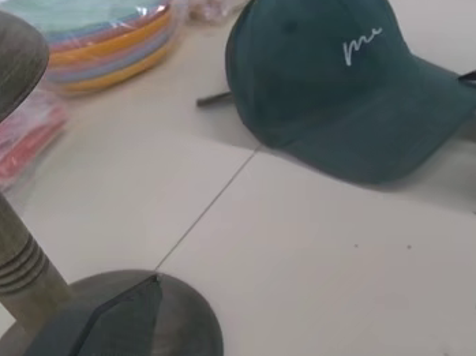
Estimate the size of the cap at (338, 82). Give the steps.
Actual size ≈ 14.1 cm
Endpoints: (279, 148), (396, 19)
Size in the image = √((396 − 279)² + (148 − 19)²) = 174 px
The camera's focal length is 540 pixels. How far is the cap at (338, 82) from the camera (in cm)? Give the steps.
Distance = focal length × actual size ÷ size in the image = 540 × 14.1 ÷ 174 = 43.8 cm
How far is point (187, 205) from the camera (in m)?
0.431
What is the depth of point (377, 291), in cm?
34.1
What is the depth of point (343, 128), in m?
0.427
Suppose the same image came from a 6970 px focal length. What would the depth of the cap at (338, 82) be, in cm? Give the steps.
Distance = focal length × actual size ÷ size in the image = 6970 × 14.1 ÷ 174 = 564.8 cm
